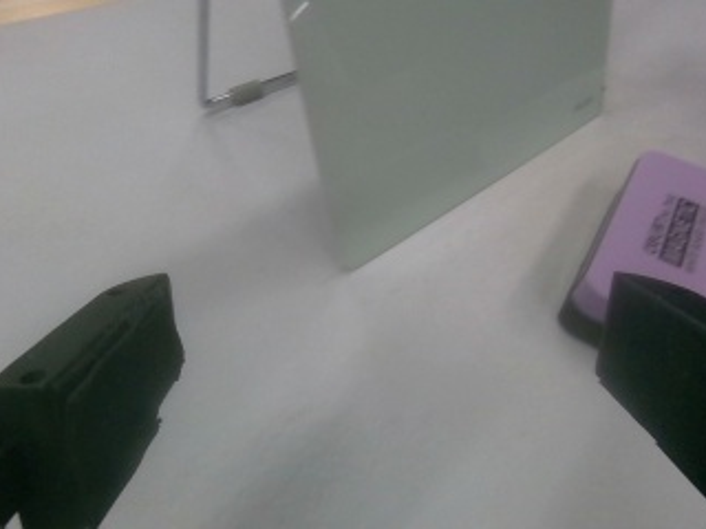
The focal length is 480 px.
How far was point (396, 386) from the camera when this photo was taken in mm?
168

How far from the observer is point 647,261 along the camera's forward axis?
0.18 m

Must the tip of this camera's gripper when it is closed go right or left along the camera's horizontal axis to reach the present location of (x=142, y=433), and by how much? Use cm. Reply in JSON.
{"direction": "left", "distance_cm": 4.1}

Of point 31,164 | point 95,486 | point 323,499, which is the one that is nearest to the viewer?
point 95,486

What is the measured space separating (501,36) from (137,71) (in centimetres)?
21.6

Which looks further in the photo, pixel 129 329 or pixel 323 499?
pixel 323 499

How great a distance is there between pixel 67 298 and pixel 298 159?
12.6cm

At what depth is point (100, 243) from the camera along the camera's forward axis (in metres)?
0.20

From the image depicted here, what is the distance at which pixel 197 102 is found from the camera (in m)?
0.28

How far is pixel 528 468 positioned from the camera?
154 millimetres

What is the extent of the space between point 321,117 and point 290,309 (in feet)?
0.24

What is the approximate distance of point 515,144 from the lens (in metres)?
0.25

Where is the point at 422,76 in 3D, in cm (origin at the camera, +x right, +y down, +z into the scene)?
(2.8, -7.5, 19.1)

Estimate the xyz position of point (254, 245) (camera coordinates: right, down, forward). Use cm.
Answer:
(-4.3, -0.8, 20.5)

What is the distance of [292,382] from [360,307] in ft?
0.14

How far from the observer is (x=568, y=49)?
255 mm

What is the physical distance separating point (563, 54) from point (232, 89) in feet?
0.60

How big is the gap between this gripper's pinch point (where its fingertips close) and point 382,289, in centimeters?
8.4

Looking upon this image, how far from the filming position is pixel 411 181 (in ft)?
0.68

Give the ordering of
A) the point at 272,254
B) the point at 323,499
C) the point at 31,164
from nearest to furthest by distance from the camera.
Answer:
the point at 323,499
the point at 272,254
the point at 31,164

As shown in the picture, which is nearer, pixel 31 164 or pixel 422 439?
pixel 422 439

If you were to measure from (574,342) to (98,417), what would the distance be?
0.17m

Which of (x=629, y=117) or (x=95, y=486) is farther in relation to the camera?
(x=629, y=117)

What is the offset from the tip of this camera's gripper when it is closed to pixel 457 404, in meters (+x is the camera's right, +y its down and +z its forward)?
(0.029, 0.042, 0.054)

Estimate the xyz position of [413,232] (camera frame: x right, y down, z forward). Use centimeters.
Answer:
(2.7, -1.5, 21.9)

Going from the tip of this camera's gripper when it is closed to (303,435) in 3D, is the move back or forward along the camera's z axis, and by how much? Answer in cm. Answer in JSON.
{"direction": "forward", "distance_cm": 4.1}

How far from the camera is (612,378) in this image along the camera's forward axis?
0.09 m
